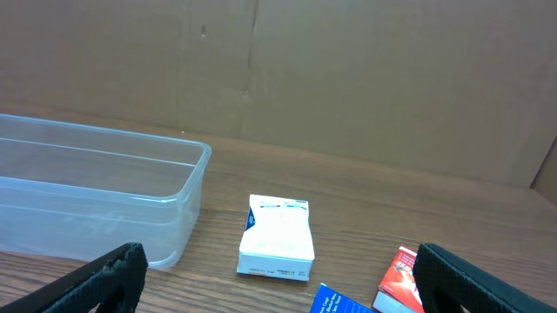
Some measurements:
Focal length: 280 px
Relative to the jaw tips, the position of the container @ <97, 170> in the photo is higher.
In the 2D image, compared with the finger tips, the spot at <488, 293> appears lower.
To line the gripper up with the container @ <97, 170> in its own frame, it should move 248 millimetres to the left and 109 millimetres down.
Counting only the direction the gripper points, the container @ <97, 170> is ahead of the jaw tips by 270 millimetres.
